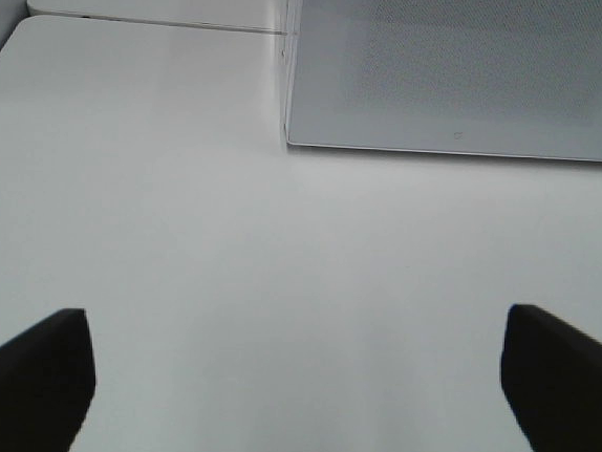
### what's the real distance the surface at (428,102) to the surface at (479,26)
8.0 cm

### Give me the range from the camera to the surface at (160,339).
38.2 cm

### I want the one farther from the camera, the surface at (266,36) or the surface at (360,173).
The surface at (266,36)

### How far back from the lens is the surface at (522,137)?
51.7 cm

